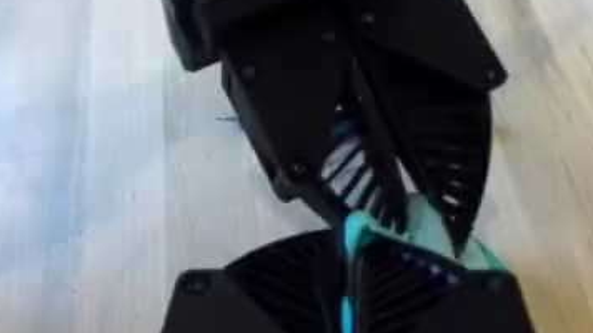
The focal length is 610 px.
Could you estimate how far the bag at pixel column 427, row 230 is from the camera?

~8.3 in

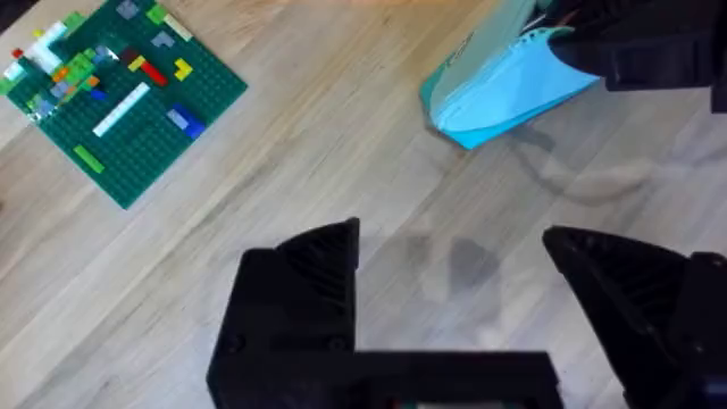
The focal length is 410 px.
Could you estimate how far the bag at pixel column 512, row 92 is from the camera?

~13.5 in

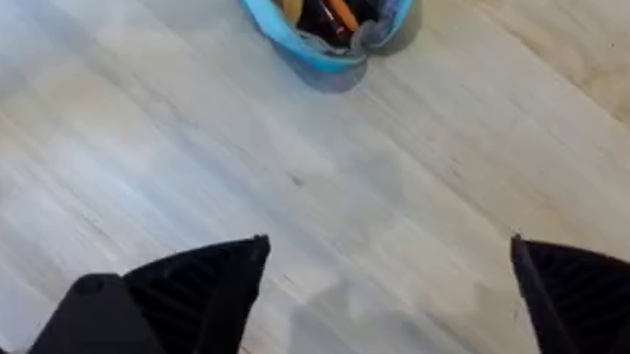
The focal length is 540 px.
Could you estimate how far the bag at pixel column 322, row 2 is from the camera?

~17.0 in

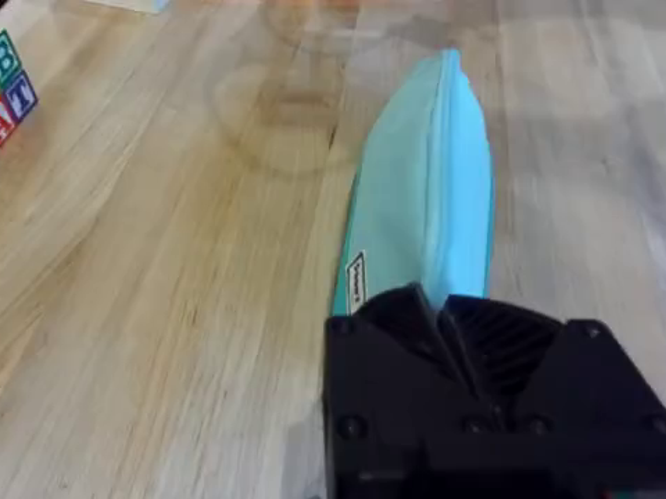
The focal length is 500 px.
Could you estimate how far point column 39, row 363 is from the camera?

~10.4 in

